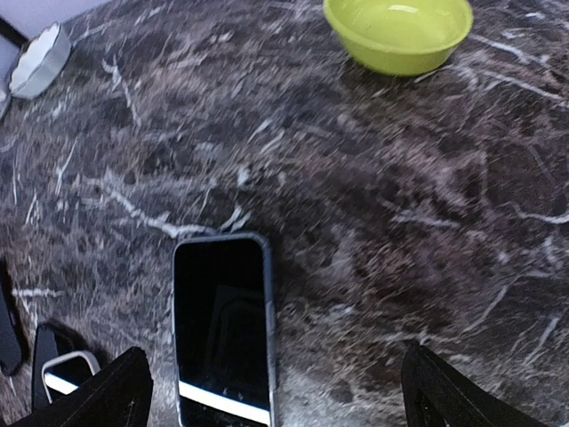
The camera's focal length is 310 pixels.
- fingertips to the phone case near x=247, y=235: 4.7 inches
